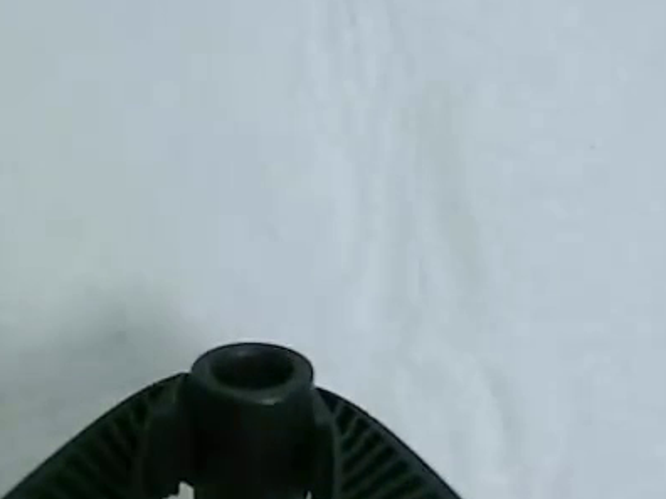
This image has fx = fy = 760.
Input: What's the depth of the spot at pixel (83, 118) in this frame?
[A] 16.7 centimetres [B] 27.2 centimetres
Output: A
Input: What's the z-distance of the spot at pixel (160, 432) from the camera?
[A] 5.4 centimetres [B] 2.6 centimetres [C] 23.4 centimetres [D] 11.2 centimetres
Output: D
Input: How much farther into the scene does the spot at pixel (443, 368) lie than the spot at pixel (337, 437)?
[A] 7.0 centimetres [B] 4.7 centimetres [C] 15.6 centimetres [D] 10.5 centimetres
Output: B
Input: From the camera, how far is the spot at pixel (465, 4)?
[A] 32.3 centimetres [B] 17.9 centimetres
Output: B
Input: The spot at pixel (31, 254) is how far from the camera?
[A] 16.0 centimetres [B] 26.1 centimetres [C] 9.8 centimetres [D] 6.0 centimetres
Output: A
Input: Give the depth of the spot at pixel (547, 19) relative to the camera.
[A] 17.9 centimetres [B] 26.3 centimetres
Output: A
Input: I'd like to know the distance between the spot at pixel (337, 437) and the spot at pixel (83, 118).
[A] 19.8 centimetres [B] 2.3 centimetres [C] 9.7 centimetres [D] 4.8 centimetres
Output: C
